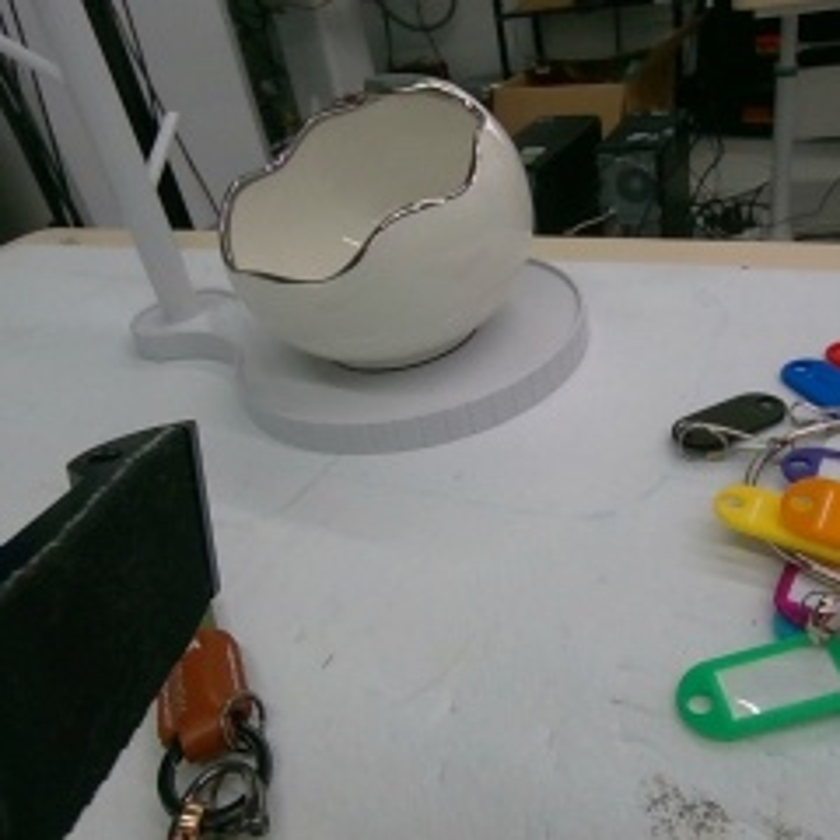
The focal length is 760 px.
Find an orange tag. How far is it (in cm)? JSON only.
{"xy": [204, 687], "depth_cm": 20.7}
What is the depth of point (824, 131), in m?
1.869
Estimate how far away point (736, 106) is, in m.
2.487
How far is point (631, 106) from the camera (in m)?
2.429
